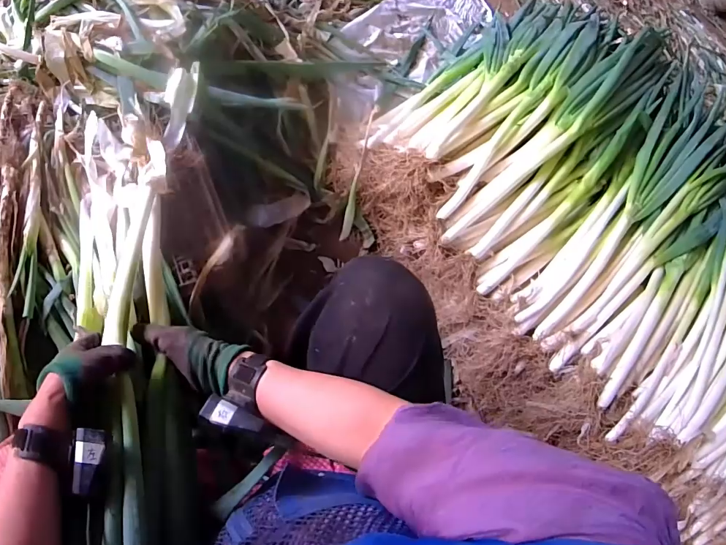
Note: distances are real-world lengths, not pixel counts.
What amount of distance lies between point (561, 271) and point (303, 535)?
0.734m

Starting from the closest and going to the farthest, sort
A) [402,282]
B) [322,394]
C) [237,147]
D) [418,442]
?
[418,442] < [322,394] < [402,282] < [237,147]

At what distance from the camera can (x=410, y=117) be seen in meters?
1.002

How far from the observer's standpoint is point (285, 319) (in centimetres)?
80.9

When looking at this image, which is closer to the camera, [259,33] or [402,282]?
[402,282]

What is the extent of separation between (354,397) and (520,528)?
24.5 cm

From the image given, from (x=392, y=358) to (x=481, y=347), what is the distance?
0.447 m

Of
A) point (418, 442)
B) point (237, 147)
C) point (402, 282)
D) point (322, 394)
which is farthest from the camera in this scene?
point (237, 147)

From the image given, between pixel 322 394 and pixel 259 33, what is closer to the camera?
pixel 322 394

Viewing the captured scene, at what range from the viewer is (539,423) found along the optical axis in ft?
2.635

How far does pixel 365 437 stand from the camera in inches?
15.94

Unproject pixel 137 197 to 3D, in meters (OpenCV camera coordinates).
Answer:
(-0.349, -0.114, 0.631)

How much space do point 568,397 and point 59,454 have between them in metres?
0.744

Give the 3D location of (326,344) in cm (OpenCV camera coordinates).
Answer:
(-4.2, 8.6, 53.2)

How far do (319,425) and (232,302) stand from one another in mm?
481

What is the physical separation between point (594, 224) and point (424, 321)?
1.890 ft

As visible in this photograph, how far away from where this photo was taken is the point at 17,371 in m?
0.517

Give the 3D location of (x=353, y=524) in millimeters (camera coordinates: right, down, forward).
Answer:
(3, 185, 296)

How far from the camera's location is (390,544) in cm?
24.4

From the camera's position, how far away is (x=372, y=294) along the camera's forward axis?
0.514 meters

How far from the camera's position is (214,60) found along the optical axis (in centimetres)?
89.2

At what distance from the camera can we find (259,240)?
3.137 ft
